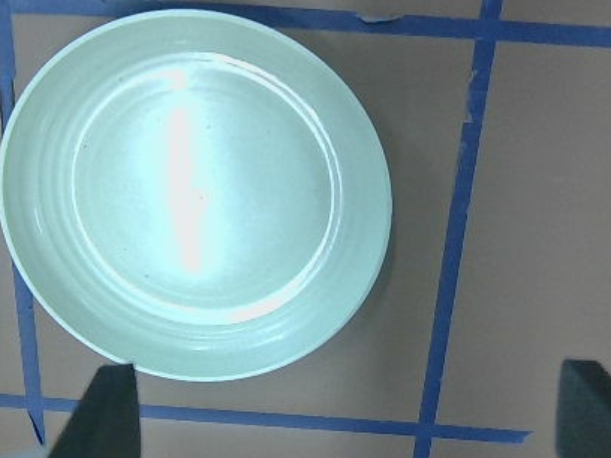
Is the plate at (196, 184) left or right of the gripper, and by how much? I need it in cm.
left: 6.8cm
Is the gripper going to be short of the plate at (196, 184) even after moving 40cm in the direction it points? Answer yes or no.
no
